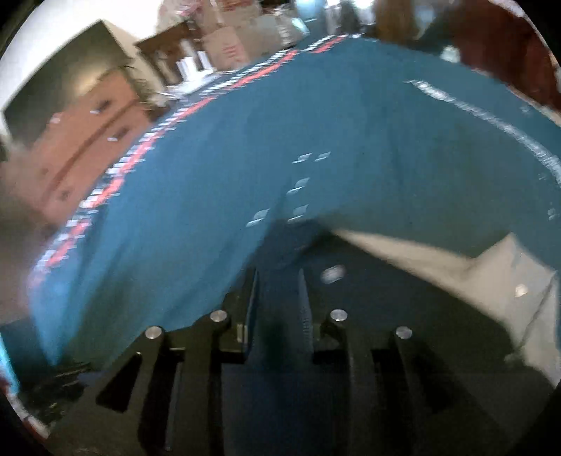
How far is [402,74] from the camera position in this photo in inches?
14.07

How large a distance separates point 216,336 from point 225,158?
0.278m

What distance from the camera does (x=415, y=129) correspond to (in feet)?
0.800

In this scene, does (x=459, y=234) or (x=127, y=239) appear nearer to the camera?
(x=459, y=234)

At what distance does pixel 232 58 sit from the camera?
1.139 meters

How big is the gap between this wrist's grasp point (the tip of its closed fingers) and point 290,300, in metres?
0.053

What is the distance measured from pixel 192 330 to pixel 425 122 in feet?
1.228

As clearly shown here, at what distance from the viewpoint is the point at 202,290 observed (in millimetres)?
198

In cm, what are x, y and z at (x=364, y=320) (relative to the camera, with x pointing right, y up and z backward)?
(6.9, -7.4, -14.6)

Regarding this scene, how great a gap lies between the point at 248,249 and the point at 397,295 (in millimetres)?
143

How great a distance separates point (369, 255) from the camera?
0.575ft

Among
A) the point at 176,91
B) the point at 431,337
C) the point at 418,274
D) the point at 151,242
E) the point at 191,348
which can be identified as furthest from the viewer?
the point at 176,91

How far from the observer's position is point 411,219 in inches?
7.09

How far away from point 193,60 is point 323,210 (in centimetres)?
147.5

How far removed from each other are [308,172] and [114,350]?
1.094 feet

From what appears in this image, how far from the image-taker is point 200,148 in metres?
0.342

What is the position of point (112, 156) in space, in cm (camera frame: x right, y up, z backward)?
(-83.3, 34.5, -82.8)

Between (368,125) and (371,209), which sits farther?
(368,125)

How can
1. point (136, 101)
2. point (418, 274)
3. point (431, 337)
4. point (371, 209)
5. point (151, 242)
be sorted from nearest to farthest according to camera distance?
point (431, 337), point (418, 274), point (371, 209), point (151, 242), point (136, 101)

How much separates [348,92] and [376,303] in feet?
1.215

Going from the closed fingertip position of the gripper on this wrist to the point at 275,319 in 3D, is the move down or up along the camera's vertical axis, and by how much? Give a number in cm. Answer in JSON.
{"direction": "down", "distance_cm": 4.2}

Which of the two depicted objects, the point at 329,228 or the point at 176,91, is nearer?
the point at 329,228

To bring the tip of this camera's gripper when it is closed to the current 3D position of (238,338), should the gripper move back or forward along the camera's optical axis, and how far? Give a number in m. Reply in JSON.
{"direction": "back", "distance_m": 0.059}

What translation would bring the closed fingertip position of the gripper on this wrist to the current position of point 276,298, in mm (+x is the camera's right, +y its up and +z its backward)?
(-1, -27, -48)

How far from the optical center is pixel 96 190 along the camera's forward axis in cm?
41.1

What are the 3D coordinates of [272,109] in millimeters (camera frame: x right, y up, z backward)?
(-6, 208, -356)

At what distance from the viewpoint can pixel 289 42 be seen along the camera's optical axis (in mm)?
1319
